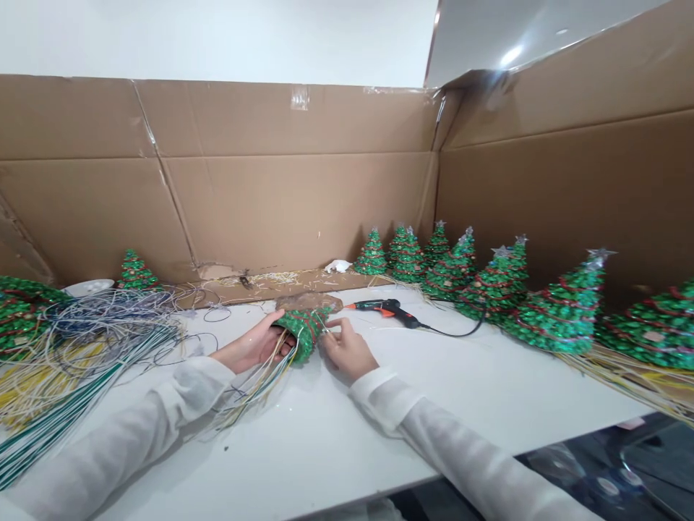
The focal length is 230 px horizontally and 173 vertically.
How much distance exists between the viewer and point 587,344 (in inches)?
17.63

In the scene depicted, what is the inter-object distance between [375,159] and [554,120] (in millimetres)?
336

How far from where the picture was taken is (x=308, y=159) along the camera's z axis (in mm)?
572

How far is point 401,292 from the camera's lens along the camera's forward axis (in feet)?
2.079

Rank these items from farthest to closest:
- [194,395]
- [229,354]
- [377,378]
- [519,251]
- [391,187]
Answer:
[391,187], [519,251], [377,378], [229,354], [194,395]

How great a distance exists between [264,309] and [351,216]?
0.442 meters

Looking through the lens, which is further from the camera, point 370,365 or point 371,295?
point 371,295

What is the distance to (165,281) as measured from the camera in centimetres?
56.6

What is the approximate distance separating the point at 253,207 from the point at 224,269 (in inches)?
12.74

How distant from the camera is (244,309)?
1.649 feet

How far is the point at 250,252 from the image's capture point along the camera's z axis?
640 mm

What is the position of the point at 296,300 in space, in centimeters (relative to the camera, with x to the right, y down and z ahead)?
(-12.6, 13.0, 54.1)

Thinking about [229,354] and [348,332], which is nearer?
[229,354]

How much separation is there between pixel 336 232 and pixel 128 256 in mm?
578

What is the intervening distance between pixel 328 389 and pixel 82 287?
0.681 meters

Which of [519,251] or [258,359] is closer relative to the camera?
[258,359]

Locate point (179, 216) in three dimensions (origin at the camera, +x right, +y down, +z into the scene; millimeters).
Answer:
(-429, -152, 504)

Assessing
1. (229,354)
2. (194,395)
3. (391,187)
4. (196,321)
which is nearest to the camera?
(194,395)

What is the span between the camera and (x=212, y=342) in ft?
1.245

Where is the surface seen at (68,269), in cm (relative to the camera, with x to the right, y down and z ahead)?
(-73.0, 3.1, 45.0)

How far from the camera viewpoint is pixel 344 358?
1.086 ft

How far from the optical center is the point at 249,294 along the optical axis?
22.24 inches

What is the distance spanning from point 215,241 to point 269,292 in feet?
0.807
